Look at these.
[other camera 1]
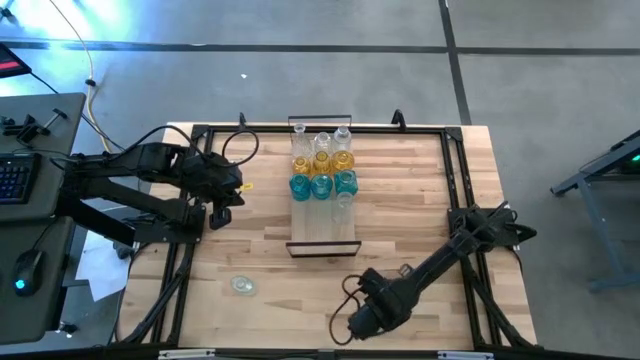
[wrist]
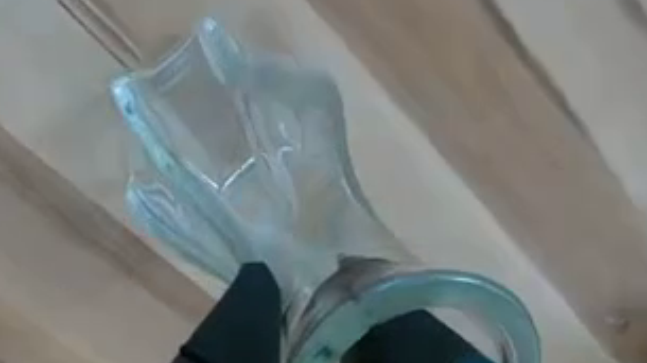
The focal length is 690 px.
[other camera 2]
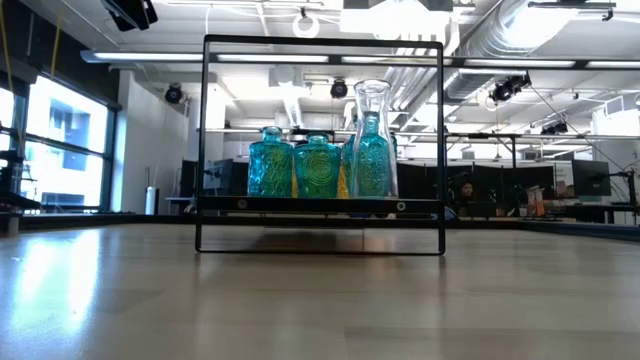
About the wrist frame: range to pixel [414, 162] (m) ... 0.238
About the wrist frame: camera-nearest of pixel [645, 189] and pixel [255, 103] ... pixel [255, 103]
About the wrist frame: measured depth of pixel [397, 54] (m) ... 0.221
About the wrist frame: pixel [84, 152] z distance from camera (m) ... 0.199
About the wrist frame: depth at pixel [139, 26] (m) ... 0.191
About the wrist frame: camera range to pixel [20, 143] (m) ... 0.192
